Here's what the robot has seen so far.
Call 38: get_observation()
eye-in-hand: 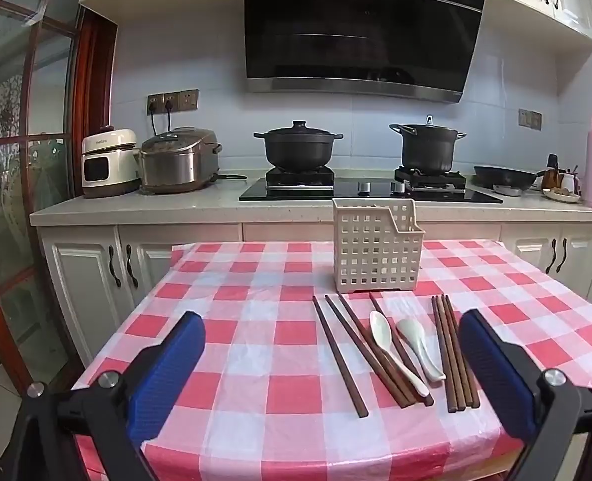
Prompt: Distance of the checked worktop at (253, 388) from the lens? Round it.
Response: 30 cm

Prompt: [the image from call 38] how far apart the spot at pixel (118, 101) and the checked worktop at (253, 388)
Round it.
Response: 148 cm

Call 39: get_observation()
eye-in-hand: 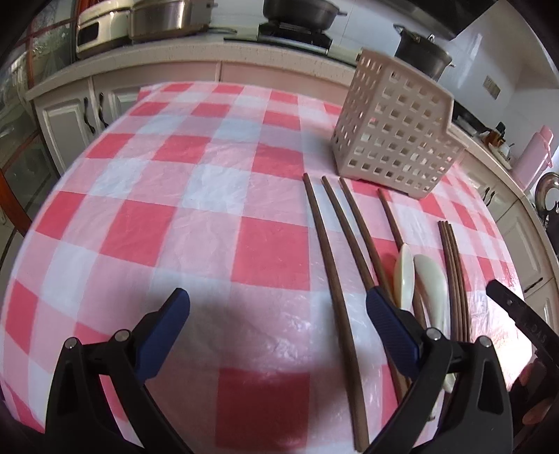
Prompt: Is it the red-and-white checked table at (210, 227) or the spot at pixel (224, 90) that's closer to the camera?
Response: the red-and-white checked table at (210, 227)

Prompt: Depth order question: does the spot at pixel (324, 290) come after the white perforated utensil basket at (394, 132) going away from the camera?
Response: no

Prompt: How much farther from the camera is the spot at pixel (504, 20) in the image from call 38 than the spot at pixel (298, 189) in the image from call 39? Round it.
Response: 69 cm

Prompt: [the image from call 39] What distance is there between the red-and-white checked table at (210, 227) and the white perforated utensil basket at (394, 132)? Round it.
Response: 20 cm

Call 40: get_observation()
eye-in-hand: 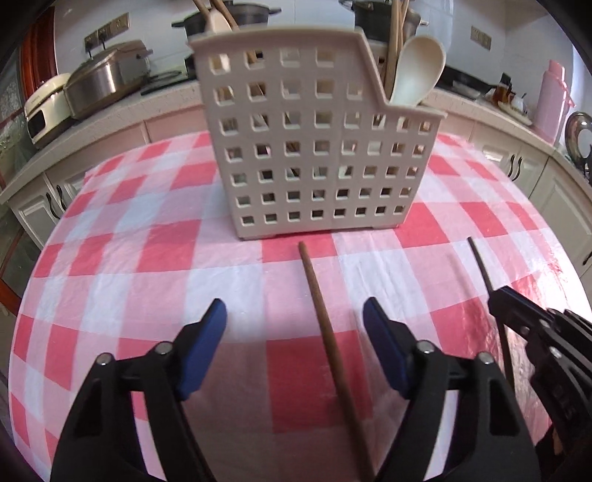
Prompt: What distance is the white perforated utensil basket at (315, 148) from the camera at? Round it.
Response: 12 cm

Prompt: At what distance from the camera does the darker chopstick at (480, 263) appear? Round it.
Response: 15 cm

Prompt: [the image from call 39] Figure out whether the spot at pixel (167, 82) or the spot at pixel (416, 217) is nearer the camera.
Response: the spot at pixel (416, 217)

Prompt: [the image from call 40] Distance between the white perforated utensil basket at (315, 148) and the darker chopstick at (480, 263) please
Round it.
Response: 17 cm

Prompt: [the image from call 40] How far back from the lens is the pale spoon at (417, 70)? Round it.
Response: 11 cm

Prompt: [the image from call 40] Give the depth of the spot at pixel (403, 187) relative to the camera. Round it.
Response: 16 cm

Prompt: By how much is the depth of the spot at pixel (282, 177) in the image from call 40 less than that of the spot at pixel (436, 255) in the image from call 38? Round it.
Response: 52 cm

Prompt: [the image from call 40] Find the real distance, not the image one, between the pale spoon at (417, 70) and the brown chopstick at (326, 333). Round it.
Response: 20 cm

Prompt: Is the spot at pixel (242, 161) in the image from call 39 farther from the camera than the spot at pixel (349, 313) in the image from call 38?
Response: no

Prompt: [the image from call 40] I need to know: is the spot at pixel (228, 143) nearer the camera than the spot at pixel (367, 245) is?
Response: yes

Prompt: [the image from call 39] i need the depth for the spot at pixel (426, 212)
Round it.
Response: 24 cm

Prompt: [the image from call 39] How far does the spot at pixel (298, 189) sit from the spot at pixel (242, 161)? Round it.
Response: 7 cm

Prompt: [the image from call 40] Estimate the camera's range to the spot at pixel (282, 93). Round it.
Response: 10 cm

